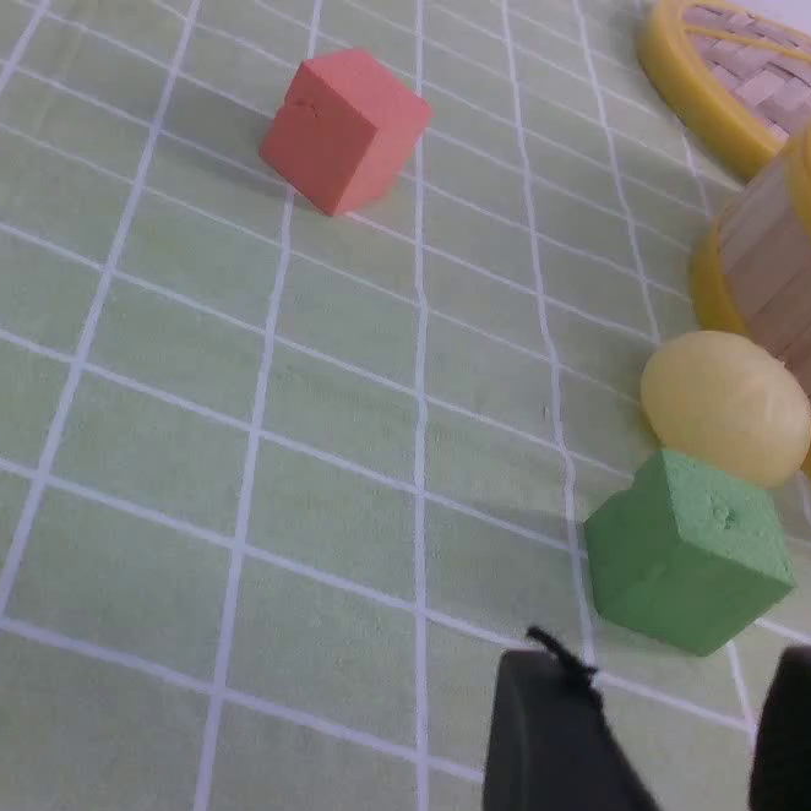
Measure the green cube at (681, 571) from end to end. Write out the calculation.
Real span ~ 4.7 cm
Edges: (652, 638), (726, 473)
Span in the image = sqrt((726 - 652)**2 + (638 - 473)**2) = 181 px
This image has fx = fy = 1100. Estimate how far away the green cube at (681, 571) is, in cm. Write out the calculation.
Distance from the camera = focal length * real span / span in the image = 1100 * 4.7 / 181 = 28.6 cm
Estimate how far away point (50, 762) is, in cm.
19.8
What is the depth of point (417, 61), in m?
0.464
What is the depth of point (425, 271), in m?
0.359
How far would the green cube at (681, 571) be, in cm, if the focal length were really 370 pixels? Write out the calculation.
Distance from the camera = focal length * real span / span in the image = 370 * 4.7 / 181 = 9.6 cm
